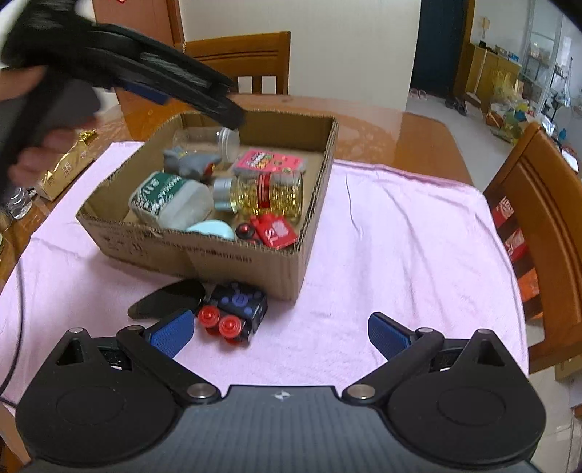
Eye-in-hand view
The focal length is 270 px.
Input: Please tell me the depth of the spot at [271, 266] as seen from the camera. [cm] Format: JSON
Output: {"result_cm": 21}
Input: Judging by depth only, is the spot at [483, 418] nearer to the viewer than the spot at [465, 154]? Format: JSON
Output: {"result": true}
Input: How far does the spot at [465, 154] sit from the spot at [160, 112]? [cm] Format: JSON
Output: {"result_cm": 227}
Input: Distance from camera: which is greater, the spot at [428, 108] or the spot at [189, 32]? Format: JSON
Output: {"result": "spot at [428, 108]"}
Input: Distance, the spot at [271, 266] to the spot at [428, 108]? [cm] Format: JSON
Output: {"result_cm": 308}
